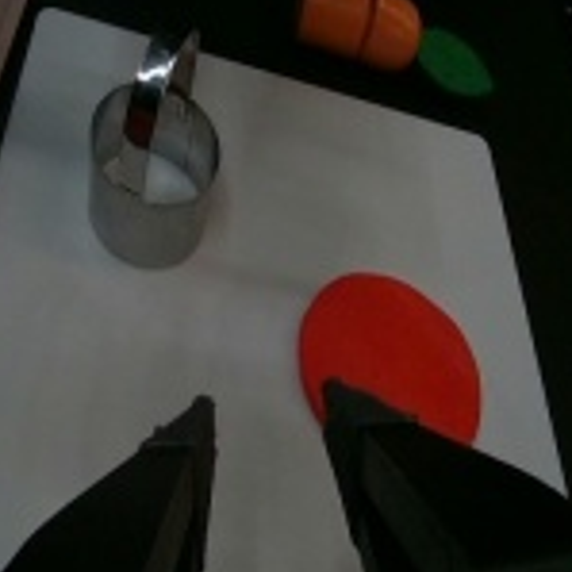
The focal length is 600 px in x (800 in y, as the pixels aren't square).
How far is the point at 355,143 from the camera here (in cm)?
36.4

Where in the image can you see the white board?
[74, 477]

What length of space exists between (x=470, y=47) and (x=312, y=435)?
0.276 m

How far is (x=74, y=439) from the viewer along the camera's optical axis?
0.762 feet

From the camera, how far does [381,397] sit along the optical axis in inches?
10.95

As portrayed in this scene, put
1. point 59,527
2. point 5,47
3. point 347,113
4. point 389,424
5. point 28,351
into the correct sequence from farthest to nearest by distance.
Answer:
point 347,113 > point 5,47 > point 28,351 > point 389,424 > point 59,527

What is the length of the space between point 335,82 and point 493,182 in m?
0.110

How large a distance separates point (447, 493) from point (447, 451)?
14 mm

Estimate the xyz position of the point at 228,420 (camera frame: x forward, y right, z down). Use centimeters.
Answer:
(25.7, -2.5, 4.3)

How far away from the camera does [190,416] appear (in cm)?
12.7

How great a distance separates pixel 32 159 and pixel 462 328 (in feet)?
0.749

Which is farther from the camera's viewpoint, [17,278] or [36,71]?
[36,71]

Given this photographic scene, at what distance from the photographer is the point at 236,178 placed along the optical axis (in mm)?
323

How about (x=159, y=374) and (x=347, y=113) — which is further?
(x=347, y=113)

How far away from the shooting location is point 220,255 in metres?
0.297

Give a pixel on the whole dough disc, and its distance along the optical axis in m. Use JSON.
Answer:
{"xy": [393, 351], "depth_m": 0.292}

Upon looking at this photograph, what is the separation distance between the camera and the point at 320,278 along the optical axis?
0.308m

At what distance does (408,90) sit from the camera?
40.5 centimetres

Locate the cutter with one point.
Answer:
(151, 190)

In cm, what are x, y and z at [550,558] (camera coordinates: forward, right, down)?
(7.4, 3.3, 2.5)
